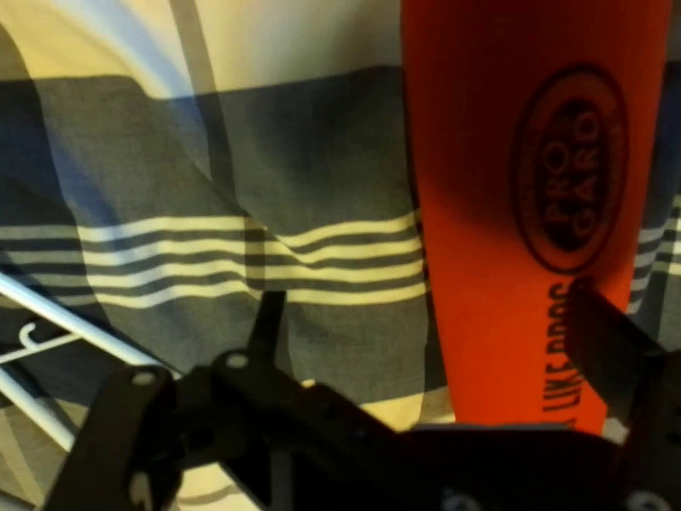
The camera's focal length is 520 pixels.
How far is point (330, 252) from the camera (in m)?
0.23
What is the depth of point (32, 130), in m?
0.20
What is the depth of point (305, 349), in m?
0.25
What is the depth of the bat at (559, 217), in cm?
18.0
